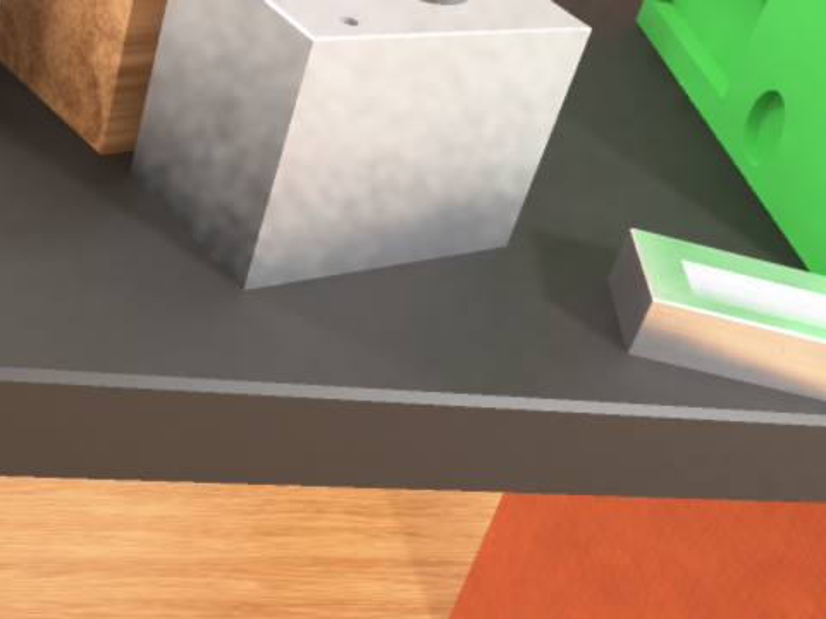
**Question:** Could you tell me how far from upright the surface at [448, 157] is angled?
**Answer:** Approximately 0°.

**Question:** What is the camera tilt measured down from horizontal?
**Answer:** Approximately 31°.

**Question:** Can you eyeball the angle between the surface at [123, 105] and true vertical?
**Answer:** Approximately 0°.

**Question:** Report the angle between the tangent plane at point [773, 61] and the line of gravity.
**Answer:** Approximately 0°.

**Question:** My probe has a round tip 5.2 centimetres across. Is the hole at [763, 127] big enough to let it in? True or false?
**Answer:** False.

